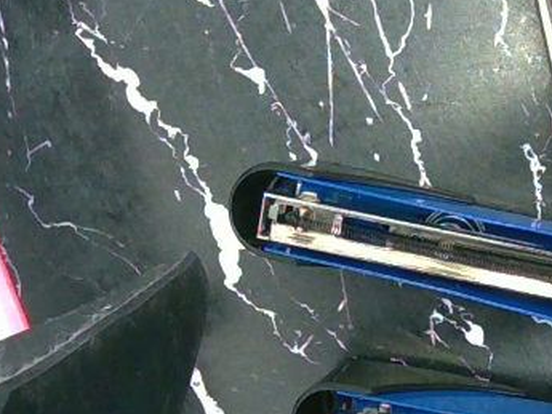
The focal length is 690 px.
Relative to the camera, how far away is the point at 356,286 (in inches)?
8.58

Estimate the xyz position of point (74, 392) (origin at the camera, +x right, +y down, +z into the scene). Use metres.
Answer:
(-0.027, 0.025, 0.102)

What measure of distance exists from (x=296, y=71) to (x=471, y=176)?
0.205 feet

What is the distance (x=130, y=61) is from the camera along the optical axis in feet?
0.77

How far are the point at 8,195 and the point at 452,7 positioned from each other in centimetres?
16.4

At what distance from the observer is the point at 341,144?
213 millimetres

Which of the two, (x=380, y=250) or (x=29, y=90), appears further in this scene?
(x=29, y=90)

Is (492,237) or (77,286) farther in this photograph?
(77,286)

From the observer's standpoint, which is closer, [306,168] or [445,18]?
[445,18]

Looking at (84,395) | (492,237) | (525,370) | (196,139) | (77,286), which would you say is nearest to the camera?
(84,395)

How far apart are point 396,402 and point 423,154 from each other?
0.238ft

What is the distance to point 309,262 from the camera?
213mm

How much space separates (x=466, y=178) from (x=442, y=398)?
0.212 ft

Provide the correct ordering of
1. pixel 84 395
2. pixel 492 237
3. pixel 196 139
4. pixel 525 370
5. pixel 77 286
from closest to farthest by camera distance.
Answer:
pixel 84 395 → pixel 492 237 → pixel 525 370 → pixel 196 139 → pixel 77 286

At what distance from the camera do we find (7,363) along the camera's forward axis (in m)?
0.10

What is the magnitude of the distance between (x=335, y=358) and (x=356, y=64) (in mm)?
93

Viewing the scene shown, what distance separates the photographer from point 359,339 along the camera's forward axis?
22.0cm

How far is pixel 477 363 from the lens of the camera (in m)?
0.21

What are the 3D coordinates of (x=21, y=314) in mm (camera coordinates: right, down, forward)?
(-71, 31, 216)

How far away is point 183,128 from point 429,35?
0.278 feet

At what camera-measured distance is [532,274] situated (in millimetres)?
173

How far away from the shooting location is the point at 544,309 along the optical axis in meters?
0.17

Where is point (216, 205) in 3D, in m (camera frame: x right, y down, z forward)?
(-0.018, -0.001, 0.231)
